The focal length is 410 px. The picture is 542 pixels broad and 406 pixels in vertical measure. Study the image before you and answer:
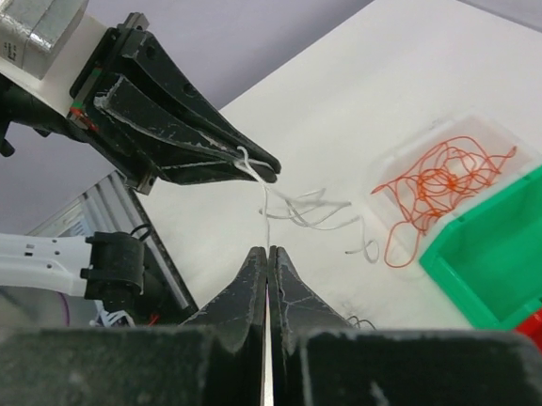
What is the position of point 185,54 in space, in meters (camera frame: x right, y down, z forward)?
(-0.156, -0.273, 0.747)

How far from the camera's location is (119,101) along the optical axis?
220 millimetres

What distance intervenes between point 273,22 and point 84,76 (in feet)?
2.161

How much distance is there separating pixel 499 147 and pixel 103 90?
20.14 inches

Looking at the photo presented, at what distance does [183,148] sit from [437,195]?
410mm

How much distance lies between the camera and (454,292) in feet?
1.487

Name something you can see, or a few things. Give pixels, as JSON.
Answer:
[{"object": "thin white strand", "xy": [266, 212]}]

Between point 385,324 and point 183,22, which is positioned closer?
point 385,324

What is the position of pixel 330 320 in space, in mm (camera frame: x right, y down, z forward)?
(12, 23, 79)

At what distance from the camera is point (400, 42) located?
75.1 cm

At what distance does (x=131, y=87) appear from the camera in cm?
22.5

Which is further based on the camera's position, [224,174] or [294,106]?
[294,106]

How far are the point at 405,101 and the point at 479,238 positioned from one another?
0.916 ft

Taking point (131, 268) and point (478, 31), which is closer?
point (131, 268)

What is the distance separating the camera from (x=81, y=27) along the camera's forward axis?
0.213 m

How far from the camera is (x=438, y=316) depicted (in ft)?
1.569

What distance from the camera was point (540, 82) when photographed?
609 mm

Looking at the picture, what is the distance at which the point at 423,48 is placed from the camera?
723mm
